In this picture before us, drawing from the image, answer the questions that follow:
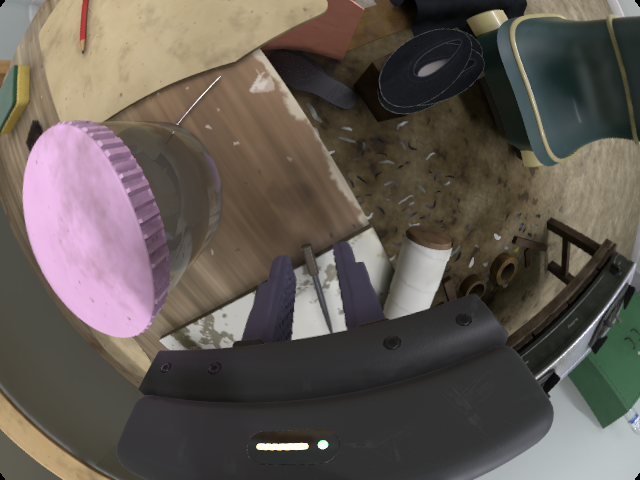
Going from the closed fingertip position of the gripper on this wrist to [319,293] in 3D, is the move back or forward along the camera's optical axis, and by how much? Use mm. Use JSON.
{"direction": "forward", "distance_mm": 37}

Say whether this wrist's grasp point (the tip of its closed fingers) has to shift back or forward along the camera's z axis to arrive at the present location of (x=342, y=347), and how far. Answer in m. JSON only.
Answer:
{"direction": "back", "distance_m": 0.094}

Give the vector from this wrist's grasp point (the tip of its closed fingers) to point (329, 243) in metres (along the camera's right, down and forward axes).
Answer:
(0.011, -0.011, 0.036)

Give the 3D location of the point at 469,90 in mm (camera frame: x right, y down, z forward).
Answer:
(429, -429, 495)

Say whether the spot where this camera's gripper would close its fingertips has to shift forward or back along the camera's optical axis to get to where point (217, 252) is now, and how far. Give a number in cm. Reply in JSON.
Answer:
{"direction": "forward", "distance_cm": 3.6}

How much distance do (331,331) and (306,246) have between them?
90 millimetres

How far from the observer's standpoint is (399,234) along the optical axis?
66.9cm

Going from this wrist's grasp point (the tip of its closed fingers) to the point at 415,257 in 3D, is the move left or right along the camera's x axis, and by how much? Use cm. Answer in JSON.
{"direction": "right", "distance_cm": 6.7}

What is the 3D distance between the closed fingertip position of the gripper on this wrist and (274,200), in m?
0.06

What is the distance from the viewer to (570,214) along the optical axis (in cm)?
66.0

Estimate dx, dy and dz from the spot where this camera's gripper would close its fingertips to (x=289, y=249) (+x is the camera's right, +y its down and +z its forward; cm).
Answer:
(-2.0, -0.7, 3.7)

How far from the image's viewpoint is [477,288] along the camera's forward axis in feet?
2.49

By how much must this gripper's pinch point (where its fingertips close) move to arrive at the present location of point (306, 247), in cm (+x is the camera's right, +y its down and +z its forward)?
(-0.6, -0.9, 2.1)

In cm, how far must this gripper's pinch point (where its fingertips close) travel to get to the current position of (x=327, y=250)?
3.3

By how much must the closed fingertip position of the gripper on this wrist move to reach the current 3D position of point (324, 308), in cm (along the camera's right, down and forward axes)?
(0.8, 4.4, 4.4)

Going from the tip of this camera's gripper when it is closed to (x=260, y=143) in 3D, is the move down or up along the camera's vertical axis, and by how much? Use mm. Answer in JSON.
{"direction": "up", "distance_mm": 82}

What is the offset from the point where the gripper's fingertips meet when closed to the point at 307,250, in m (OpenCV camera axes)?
(-0.005, -0.006, 0.021)

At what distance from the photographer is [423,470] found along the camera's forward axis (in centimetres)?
2.4
